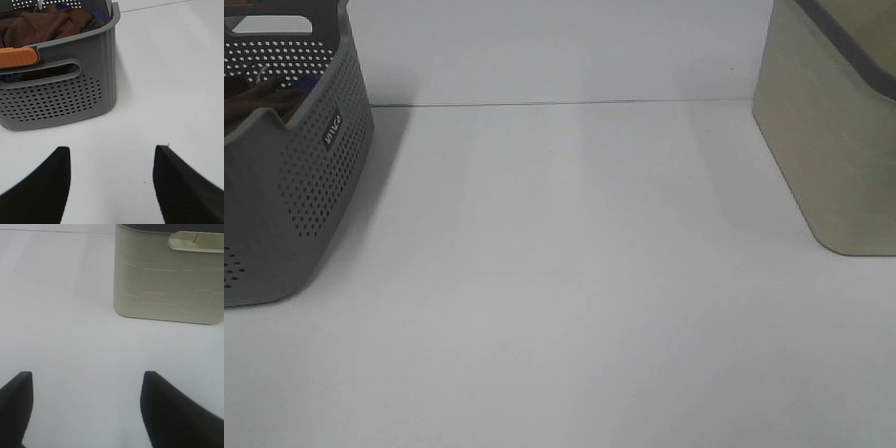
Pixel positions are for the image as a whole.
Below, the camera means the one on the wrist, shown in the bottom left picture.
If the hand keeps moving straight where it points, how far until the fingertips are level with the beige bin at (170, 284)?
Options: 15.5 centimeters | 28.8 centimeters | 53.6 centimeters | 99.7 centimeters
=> 28.8 centimeters
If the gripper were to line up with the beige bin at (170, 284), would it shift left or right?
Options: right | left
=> right
